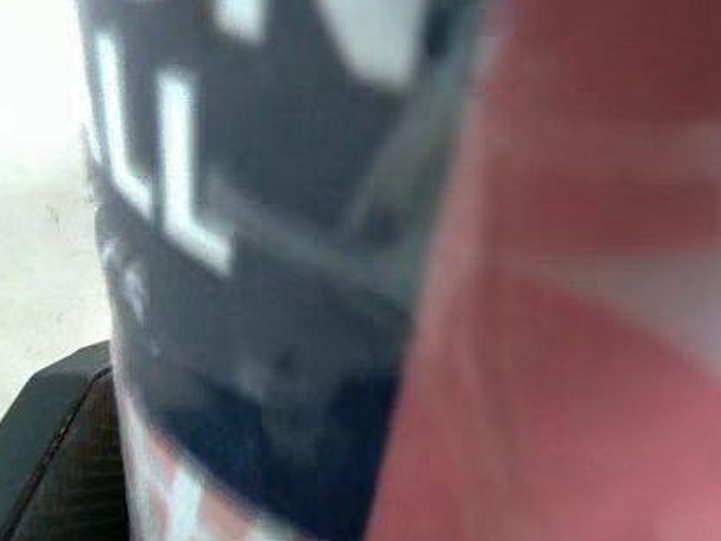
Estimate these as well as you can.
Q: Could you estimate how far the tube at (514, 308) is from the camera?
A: 5.5 centimeters
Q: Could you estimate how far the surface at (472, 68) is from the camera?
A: 5.3 centimeters
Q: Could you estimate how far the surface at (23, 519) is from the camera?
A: 6.0 centimeters
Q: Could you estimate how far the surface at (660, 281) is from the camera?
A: 5.9 centimeters
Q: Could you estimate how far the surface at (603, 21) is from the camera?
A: 5.1 centimeters
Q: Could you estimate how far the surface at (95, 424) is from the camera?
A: 7.0 centimeters
